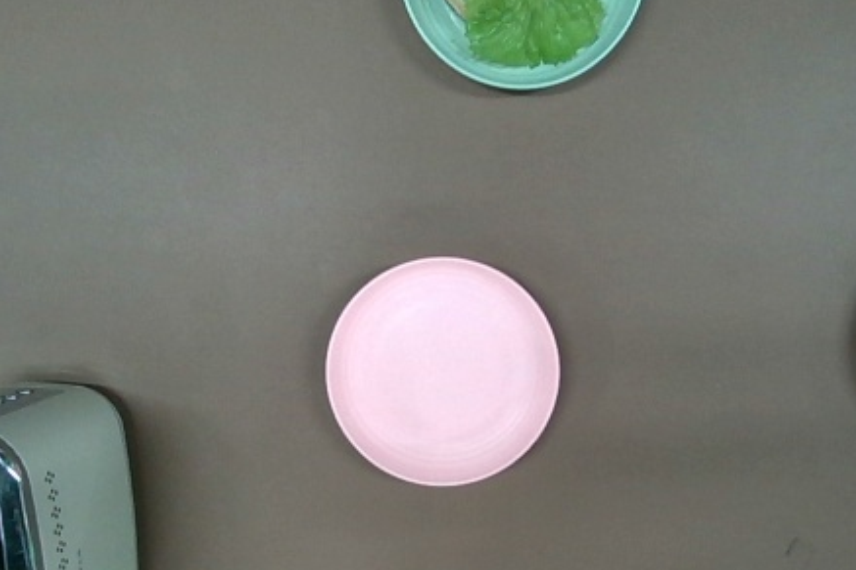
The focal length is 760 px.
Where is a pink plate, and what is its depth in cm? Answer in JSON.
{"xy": [443, 353], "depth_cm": 66.5}
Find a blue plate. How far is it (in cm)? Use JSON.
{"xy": [439, 22], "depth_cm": 61.0}
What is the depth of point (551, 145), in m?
0.640
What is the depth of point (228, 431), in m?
0.678
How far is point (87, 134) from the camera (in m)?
0.636
